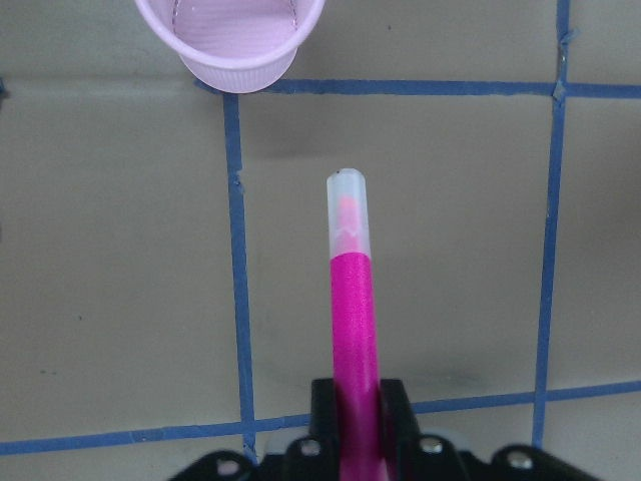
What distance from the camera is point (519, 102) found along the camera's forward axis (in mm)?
340

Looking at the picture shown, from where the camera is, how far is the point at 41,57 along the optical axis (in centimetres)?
29.0

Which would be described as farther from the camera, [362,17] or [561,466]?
[362,17]

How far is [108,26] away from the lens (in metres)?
0.293

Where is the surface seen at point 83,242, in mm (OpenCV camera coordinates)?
(-160, 1, 312)

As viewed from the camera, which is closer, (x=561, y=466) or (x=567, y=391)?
(x=561, y=466)

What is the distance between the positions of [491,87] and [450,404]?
24.6cm

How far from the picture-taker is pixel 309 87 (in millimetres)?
317

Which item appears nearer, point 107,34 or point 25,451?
point 107,34

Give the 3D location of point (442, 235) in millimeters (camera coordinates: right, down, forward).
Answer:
(90, -3, 350)

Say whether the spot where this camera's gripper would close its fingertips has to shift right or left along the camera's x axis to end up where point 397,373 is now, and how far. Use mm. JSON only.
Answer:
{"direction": "right", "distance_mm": 46}

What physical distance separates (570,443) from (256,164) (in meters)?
0.354

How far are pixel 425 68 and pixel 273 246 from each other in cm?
16.4

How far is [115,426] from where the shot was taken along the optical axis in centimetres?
33.8

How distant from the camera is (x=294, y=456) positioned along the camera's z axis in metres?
0.110

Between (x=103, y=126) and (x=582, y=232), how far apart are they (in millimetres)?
359

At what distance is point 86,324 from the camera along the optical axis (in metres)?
0.322

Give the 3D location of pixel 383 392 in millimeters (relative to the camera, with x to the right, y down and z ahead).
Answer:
(19, 48, 146)

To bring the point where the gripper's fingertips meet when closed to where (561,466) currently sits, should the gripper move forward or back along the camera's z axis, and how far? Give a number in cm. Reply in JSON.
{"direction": "back", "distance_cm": 5.8}

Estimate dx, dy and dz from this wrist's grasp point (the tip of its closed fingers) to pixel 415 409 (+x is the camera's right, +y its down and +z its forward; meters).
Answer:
(0.062, 0.077, 0.212)

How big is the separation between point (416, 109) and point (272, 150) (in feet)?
0.346

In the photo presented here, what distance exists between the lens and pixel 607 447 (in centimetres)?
40.7

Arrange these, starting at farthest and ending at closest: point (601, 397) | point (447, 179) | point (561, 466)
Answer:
point (601, 397), point (447, 179), point (561, 466)

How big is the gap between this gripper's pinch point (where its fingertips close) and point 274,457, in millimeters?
47

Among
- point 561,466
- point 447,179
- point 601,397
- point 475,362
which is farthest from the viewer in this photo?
point 601,397

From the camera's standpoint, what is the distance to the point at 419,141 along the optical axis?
334 mm

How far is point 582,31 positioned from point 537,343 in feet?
0.787
